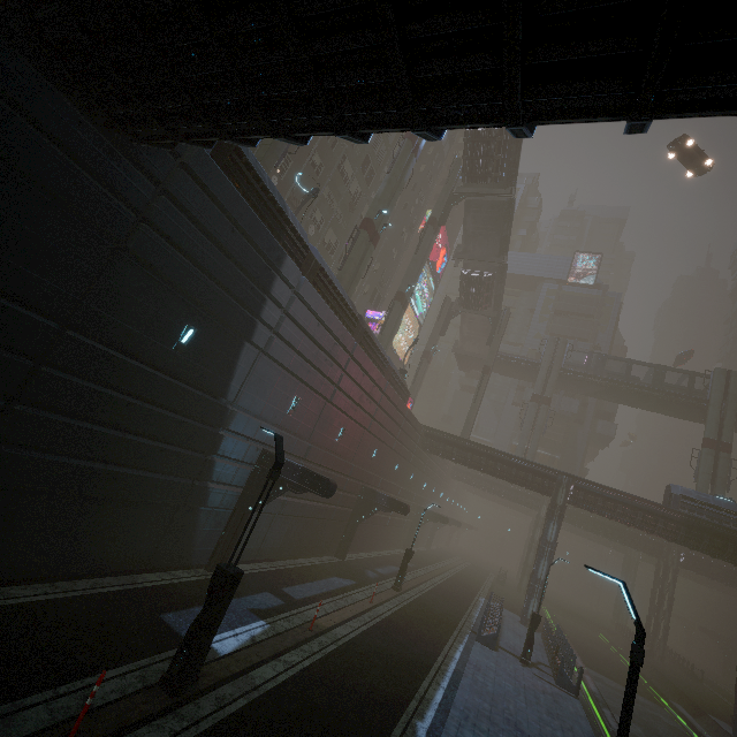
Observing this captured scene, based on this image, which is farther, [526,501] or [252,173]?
[526,501]

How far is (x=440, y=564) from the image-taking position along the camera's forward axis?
40844 mm

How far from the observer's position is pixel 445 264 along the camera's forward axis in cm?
5984

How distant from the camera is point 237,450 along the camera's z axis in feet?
46.7

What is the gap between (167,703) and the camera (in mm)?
7367

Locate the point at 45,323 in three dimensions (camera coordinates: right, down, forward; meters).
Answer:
(-7.07, -1.00, 8.07)

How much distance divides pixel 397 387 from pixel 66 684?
23699 mm

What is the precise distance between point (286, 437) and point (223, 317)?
671 cm

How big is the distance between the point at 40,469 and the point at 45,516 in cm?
146

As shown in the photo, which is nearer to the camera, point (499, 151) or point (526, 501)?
point (499, 151)

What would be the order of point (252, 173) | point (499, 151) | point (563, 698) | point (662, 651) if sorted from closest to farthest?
point (252, 173) < point (563, 698) < point (499, 151) < point (662, 651)

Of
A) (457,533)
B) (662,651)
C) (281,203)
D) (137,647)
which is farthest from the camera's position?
(457,533)

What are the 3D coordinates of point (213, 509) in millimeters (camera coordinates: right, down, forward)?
(-5960, 5428, 14180)

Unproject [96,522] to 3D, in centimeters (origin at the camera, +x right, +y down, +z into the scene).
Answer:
(-764, 431, 1034)

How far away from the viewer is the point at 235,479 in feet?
47.6

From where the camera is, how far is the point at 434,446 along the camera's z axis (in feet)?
118

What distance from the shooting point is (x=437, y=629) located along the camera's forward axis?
18859 mm

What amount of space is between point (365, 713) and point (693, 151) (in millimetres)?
48409

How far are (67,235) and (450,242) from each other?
58743 millimetres

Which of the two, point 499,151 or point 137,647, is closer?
point 137,647

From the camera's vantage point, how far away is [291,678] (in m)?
9.85

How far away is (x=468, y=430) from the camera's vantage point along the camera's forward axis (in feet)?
133

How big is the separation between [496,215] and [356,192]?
14.7m
